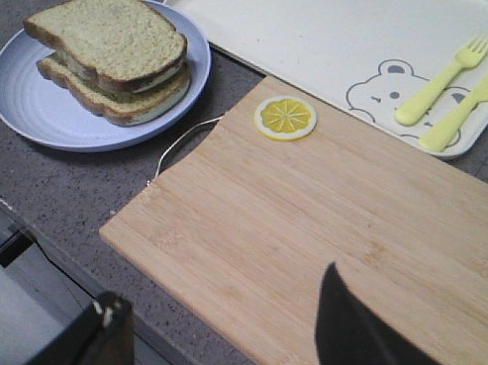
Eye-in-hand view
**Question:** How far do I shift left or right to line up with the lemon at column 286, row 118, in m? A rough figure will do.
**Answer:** right by 0.06

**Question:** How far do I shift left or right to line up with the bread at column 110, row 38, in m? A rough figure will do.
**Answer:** left by 0.10

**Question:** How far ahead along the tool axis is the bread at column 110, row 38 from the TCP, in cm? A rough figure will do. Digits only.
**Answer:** 40

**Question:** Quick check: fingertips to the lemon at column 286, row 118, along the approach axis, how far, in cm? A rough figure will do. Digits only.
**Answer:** 36

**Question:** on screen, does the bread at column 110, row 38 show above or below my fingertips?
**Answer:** above

